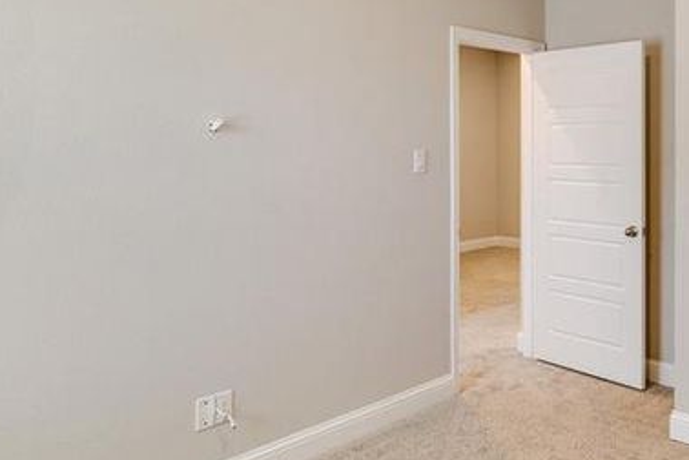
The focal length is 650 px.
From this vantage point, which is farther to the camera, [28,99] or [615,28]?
[615,28]

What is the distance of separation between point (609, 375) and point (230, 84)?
2.80 meters

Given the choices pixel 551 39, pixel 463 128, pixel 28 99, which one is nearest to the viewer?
pixel 28 99

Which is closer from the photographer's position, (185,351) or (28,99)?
(28,99)

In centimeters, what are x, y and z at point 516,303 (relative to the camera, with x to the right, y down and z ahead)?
(162, 66, 593)

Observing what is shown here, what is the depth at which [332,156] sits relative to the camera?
10.5 ft

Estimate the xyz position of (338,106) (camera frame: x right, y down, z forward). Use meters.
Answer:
(-0.01, -0.61, 3.19)

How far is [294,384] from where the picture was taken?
318 cm

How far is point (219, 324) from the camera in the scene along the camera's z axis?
2.92 m

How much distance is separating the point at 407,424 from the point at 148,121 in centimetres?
201

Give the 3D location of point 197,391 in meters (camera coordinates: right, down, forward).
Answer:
(-0.55, 0.63, 2.89)

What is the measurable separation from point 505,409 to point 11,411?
2.31 m

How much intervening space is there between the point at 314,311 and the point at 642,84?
2.26 meters

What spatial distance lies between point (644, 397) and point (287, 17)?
9.39 feet

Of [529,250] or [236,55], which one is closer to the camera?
[236,55]

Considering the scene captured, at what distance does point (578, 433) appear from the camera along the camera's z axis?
3.27 meters

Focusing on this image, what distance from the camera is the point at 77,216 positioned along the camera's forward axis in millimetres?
2518

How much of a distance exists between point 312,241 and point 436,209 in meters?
0.84

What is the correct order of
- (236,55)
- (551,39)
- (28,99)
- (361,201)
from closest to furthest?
(28,99)
(236,55)
(361,201)
(551,39)

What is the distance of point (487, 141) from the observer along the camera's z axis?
874cm

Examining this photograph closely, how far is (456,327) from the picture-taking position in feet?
12.6

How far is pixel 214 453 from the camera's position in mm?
2969

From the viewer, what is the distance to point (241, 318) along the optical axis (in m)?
2.98
